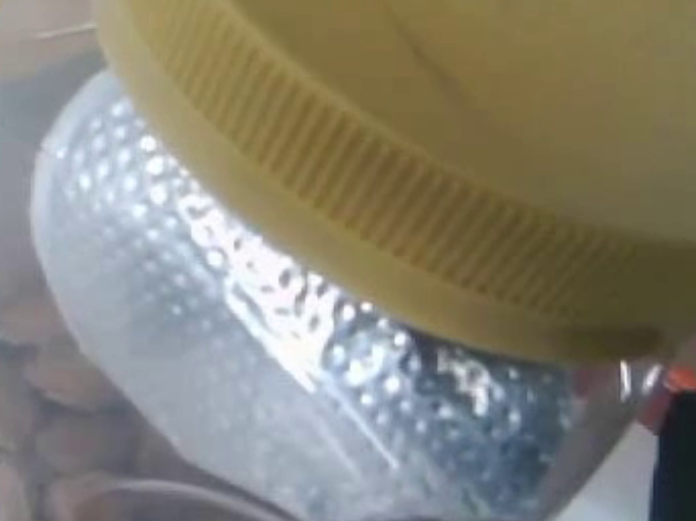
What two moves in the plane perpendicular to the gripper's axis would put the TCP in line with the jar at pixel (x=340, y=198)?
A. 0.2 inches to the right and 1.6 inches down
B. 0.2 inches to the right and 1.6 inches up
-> B
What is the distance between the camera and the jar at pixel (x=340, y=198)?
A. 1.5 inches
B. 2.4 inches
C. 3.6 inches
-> C
